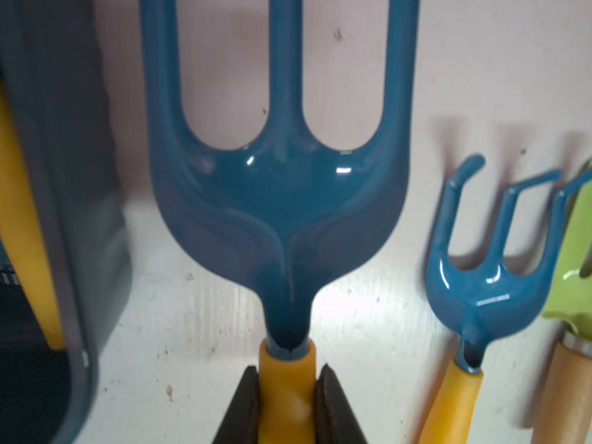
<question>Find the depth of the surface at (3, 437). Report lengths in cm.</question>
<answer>10.0</answer>
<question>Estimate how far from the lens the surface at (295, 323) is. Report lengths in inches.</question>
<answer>3.4</answer>
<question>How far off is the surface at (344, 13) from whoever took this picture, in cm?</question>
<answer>12.3</answer>
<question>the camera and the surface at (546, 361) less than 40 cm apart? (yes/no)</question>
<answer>Yes.</answer>
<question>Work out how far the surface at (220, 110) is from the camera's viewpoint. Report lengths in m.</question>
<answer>0.127</answer>
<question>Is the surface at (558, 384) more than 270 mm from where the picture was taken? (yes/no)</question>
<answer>No.</answer>
